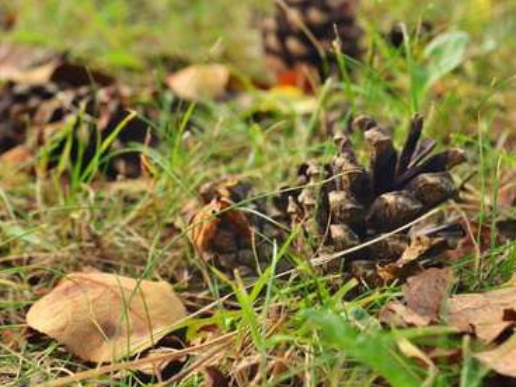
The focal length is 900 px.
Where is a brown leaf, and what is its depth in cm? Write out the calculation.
Location: (105, 314)
Endpoints: (27, 317), (185, 311)
Size in the image = √((185 - 27)² + (317 - 311)²) = 158 px
True size ≈ 4.0 cm
Distance from the camera = focal length × true size / size in the image = 900 × 4.0 / 158 = 22.8 cm
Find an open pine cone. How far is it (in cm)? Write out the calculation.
Location: (337, 212)
Endpoints: (191, 240), (455, 187)
Size in the image = √((455 - 191)² + (240 - 187)²) = 269 px
True size ≈ 6.7 cm
Distance from the camera = focal length × true size / size in the image = 900 × 6.7 / 269 = 22.4 cm
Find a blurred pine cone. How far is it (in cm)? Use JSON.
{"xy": [16, 107], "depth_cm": 33.2}
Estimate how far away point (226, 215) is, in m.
0.242
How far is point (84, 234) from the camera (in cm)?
27.0
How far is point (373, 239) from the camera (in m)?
0.222
